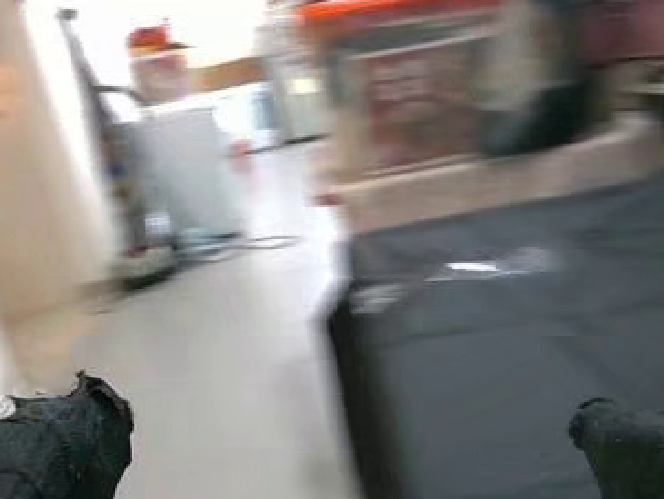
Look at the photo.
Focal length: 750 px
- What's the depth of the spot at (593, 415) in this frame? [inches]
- 4.2in.
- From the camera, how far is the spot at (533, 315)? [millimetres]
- 567mm.
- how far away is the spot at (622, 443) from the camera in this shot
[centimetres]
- 9.4cm.
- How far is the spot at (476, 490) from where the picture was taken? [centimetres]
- 37.5cm.
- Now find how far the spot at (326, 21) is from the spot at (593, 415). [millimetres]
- 1142mm.
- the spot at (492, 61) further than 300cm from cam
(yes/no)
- No.
